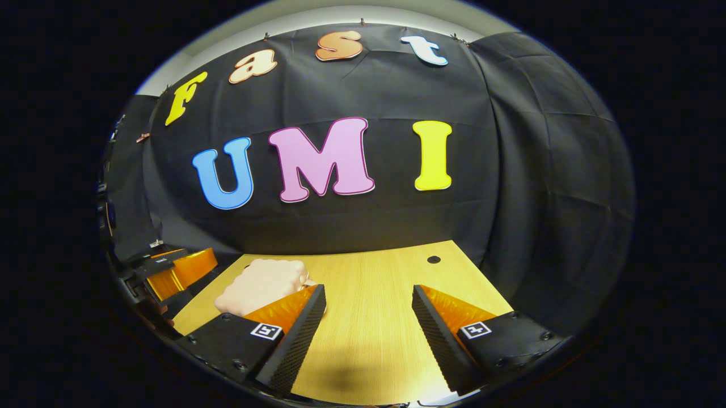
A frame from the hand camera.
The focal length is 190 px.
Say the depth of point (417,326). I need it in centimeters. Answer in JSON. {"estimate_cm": 37.6}
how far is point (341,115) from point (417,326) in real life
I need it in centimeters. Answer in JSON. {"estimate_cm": 78.1}
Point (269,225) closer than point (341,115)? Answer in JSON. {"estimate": false}
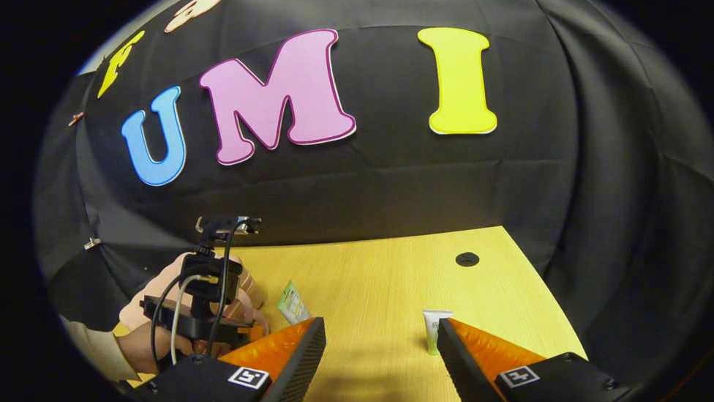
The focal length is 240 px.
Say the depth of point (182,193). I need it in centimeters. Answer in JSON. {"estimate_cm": 59.3}
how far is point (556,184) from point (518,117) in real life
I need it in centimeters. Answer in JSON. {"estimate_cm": 25.5}
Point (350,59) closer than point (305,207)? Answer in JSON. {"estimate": true}
